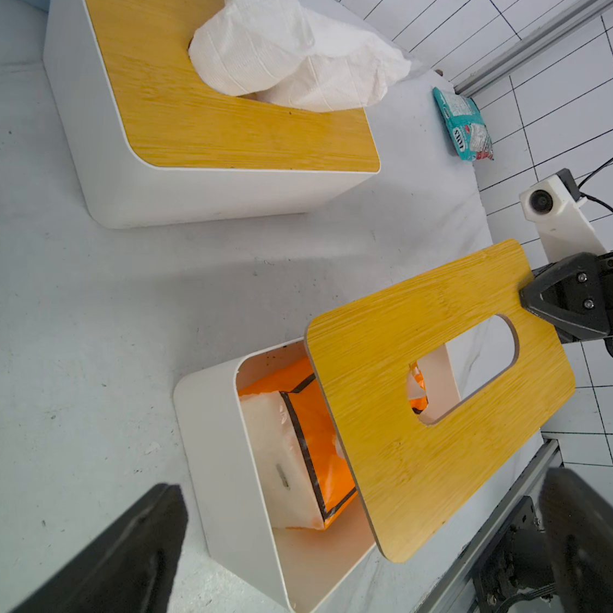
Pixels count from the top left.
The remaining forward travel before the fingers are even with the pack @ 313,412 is 11 cm.
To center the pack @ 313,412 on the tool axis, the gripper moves 2 cm left and 8 cm down.
